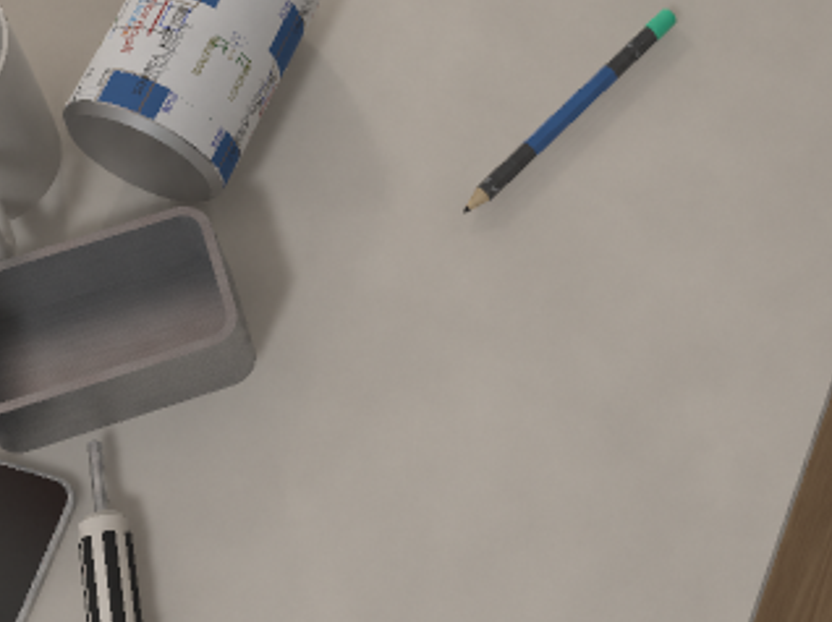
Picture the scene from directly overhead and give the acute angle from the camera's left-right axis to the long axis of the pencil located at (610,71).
approximately 46°
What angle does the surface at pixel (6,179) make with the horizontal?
approximately 87°
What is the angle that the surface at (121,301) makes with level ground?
approximately 0°
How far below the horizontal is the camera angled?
approximately 67°
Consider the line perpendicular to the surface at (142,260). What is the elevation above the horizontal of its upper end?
approximately 1°
